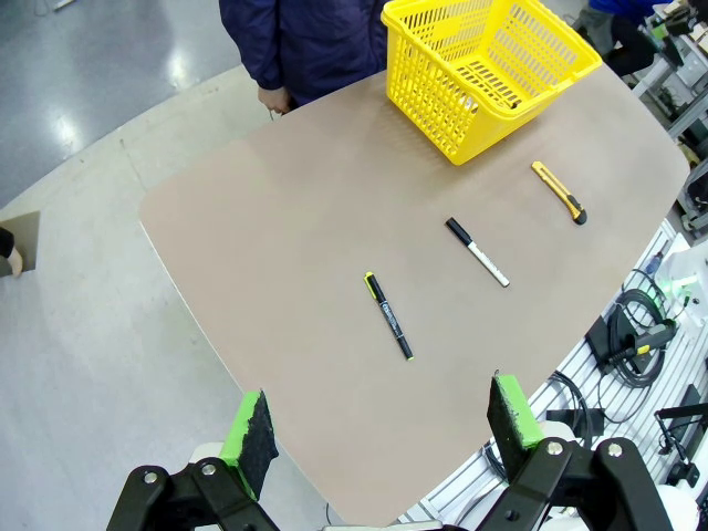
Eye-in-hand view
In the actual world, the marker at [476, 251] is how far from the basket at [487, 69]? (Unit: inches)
17.0 in
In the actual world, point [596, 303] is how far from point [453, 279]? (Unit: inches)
11.0 in
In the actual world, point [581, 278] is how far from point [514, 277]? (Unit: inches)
5.5 in
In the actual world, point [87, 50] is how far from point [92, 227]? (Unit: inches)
50.2 in
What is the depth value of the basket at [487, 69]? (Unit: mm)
741 mm
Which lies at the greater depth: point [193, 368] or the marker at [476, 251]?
Point [193, 368]
